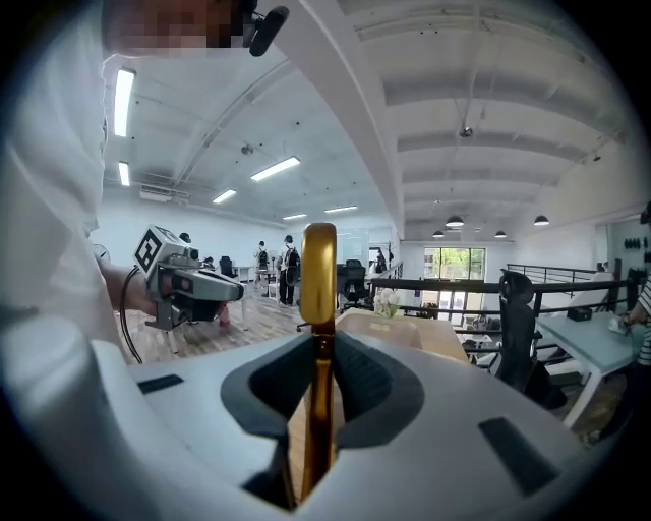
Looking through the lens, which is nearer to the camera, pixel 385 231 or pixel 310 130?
pixel 310 130

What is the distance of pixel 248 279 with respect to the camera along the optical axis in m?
5.866

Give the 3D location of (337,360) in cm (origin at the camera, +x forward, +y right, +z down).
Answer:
(9.5, 0.8, 7.2)

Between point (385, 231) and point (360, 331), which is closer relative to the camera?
point (360, 331)

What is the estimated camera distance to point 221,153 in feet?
9.222

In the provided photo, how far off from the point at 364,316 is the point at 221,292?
48.8 cm

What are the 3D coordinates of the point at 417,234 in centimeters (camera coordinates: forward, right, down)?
(596.0, 393.0, -101.5)

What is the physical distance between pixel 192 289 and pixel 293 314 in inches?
119.61

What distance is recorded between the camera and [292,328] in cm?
238.0

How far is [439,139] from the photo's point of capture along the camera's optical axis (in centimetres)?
232.8

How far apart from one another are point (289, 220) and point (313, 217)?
109.8 cm

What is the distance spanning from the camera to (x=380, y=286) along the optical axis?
4.234 ft

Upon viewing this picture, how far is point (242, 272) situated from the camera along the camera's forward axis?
18.827ft

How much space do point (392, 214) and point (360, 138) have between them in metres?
2.430

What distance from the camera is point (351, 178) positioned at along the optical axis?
4.332 meters

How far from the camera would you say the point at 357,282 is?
9.768 ft

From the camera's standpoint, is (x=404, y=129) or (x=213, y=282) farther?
(x=404, y=129)

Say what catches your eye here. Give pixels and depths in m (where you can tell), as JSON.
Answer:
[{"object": "hanger", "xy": [318, 273]}, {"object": "container", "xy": [403, 331], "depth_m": 0.471}]
